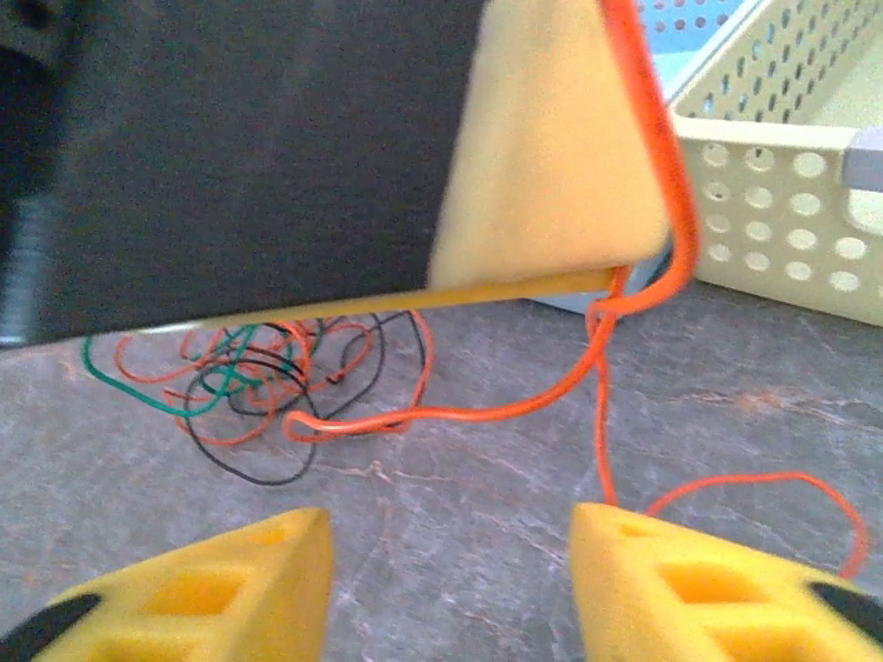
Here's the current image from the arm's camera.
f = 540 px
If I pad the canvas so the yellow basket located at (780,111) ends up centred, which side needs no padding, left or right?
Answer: Left
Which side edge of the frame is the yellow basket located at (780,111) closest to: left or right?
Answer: Right
